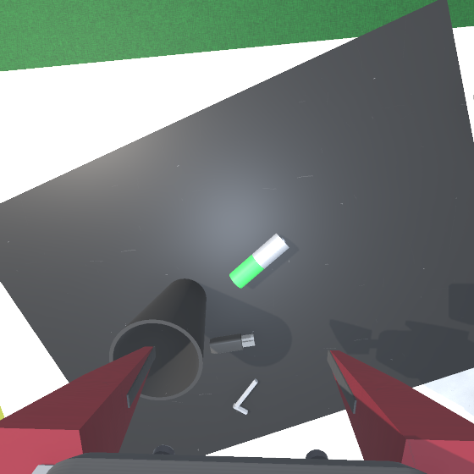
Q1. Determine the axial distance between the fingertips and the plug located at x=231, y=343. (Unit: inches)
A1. ~6.0 in

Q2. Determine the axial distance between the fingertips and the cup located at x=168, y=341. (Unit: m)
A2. ~0.118 m

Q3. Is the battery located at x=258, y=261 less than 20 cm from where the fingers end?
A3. Yes

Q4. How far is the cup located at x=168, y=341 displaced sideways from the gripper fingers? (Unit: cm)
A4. Left by 7.6 cm

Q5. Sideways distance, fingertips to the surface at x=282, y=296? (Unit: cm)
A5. Right by 4.9 cm

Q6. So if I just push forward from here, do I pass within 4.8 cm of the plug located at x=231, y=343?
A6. No

